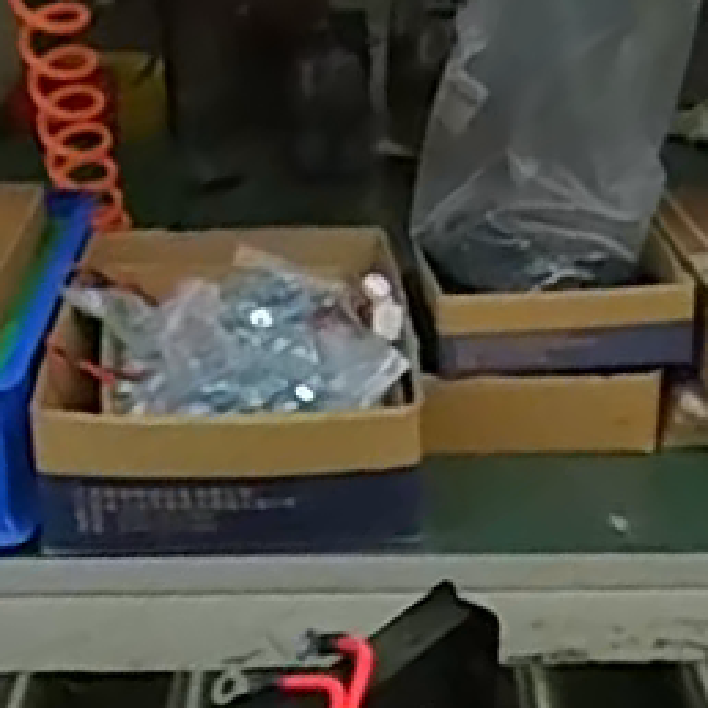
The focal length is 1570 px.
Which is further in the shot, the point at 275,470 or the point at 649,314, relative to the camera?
the point at 649,314

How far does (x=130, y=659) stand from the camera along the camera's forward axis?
74.2cm

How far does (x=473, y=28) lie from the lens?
875mm

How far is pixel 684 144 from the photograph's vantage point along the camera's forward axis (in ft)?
9.481

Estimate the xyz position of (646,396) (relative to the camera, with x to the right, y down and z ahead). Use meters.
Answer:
(0.151, 0.022, 0.799)

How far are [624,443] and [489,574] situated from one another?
133 millimetres

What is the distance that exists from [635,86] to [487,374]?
182 mm

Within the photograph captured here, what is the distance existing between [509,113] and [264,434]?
270 millimetres

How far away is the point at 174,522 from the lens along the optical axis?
0.709m

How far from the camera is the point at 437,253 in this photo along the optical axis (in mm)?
862

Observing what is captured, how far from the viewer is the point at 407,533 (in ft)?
2.336

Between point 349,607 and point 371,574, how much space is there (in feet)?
0.066

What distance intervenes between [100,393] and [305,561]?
128mm

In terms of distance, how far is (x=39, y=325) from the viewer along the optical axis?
2.526 ft

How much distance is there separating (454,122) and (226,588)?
0.308m

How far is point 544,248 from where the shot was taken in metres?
0.826

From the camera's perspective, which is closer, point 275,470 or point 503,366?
point 275,470

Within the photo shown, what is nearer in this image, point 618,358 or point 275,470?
point 275,470

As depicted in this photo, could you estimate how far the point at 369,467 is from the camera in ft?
2.314

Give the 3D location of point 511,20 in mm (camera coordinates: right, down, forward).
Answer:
(87, -182, 867)

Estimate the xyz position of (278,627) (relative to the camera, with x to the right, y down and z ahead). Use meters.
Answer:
(-0.035, 0.128, 0.732)
